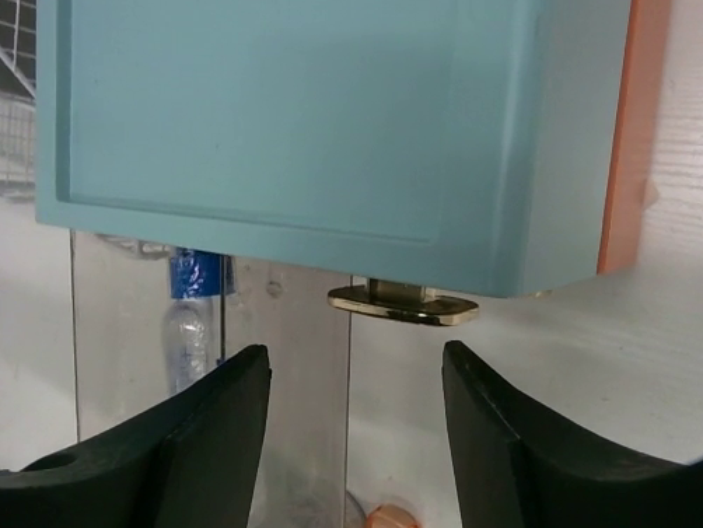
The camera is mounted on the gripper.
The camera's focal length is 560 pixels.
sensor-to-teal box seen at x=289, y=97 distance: 122 millimeters.
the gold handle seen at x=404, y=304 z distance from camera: 138 millimeters.
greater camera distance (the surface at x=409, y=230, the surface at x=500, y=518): The surface at x=409, y=230.
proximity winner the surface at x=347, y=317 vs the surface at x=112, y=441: The surface at x=112, y=441.
